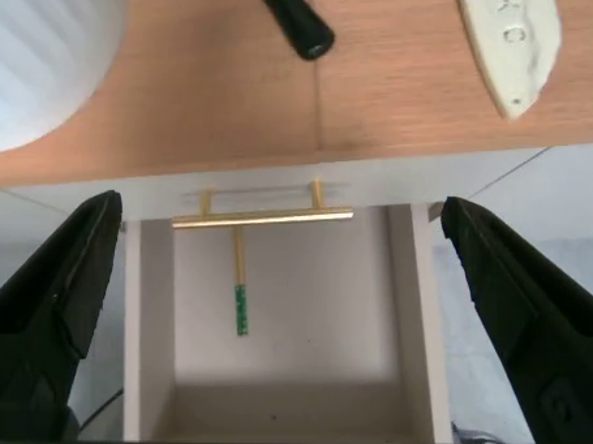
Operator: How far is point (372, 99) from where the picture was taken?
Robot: It's roughly 239 millimetres from the lens.
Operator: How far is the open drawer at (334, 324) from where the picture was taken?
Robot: It's roughly 594 millimetres from the lens.
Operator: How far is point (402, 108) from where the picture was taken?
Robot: It's roughly 239 millimetres from the lens.
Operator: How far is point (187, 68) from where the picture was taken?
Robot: It's roughly 247 millimetres from the lens.
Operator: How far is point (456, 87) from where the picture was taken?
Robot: It's roughly 242 millimetres from the lens.
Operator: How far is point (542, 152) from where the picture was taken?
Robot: It's roughly 246 millimetres from the lens.
